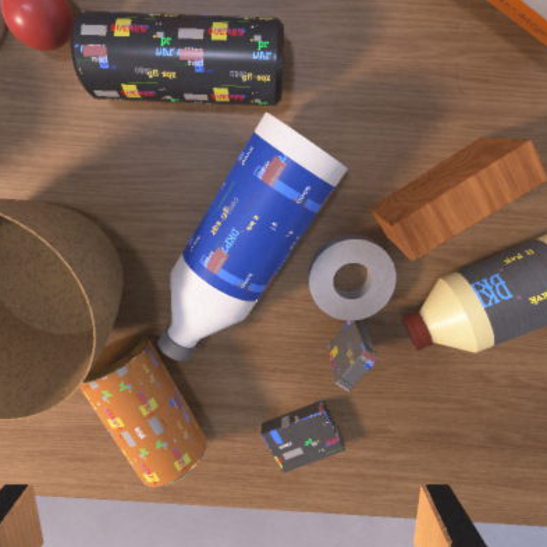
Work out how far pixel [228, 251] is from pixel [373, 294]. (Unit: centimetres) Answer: 13.3
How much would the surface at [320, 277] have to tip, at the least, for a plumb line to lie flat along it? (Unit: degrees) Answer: 90
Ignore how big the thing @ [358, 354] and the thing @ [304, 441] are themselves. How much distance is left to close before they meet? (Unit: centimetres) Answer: 5.2
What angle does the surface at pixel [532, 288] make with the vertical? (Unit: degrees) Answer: 64
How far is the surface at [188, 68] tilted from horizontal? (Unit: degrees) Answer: 18
